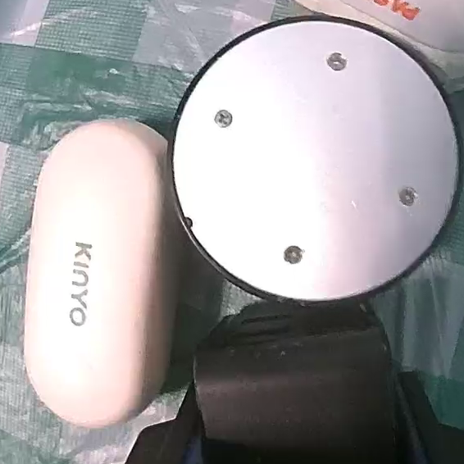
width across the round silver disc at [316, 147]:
0.058 m
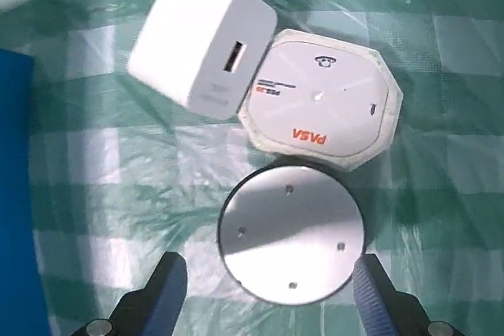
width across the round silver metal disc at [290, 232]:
0.058 m
